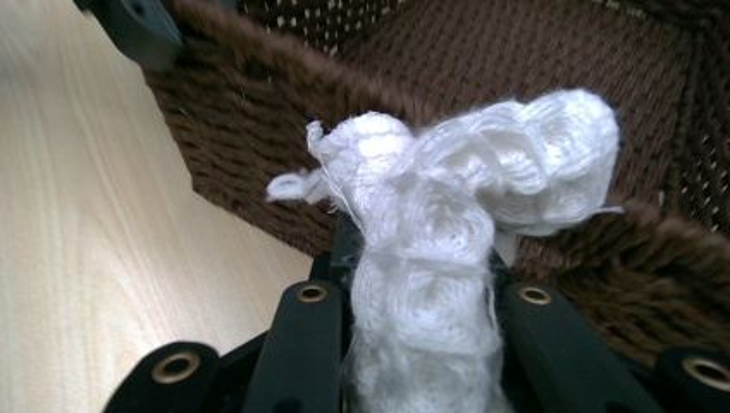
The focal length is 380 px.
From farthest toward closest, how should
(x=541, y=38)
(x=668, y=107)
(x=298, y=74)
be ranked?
(x=541, y=38)
(x=668, y=107)
(x=298, y=74)

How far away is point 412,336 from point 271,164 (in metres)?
0.101

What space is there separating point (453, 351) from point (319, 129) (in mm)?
58

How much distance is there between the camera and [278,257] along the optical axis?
19.6cm

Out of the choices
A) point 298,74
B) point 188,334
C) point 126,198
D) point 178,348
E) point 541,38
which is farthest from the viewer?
point 541,38

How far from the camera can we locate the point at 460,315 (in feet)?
0.205

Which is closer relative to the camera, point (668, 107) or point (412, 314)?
point (412, 314)

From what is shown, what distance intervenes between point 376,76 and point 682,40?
31.2cm

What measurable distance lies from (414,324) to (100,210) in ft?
0.667

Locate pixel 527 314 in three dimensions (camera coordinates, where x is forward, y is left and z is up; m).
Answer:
(0.067, -0.029, -0.019)

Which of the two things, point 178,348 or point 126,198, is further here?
point 126,198

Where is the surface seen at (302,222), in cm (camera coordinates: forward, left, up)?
(17.1, 2.8, -0.8)

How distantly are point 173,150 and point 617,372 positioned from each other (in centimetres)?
23.6

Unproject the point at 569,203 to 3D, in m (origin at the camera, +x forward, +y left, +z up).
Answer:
(0.068, -0.037, 0.000)

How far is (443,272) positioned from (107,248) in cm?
18.9

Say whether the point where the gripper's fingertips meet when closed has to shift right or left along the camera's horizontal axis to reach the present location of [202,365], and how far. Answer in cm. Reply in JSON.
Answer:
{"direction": "left", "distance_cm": 3.5}

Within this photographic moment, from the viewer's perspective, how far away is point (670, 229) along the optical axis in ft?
0.275

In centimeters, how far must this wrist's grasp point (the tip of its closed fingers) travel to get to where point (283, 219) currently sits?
8.1

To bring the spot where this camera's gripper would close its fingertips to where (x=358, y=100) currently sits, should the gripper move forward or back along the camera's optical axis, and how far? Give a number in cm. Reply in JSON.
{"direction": "back", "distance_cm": 3.3}

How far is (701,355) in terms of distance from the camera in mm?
59

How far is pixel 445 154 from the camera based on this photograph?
6.9 centimetres

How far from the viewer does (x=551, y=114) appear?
0.065 meters

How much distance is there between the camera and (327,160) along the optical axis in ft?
0.270

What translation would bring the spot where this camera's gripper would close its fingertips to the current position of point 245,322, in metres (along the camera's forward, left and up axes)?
(0.063, 0.065, -0.048)

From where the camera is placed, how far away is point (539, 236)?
3.20 inches

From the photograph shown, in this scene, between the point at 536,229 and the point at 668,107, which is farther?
the point at 668,107

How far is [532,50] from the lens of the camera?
32.0 centimetres
